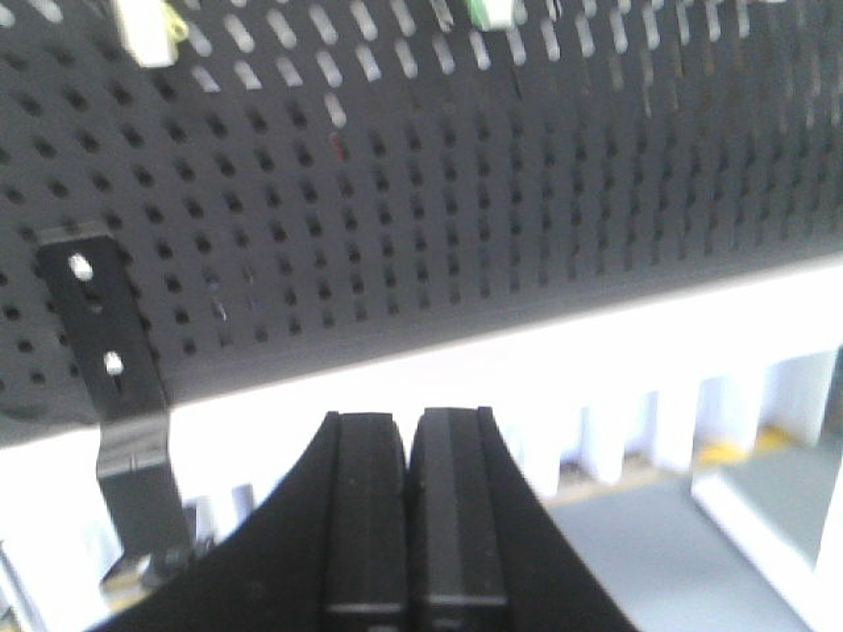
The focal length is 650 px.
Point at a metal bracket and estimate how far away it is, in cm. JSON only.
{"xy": [83, 270], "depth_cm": 26.8}
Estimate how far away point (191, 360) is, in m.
0.302
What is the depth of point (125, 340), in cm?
28.5
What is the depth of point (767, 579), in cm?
116.0
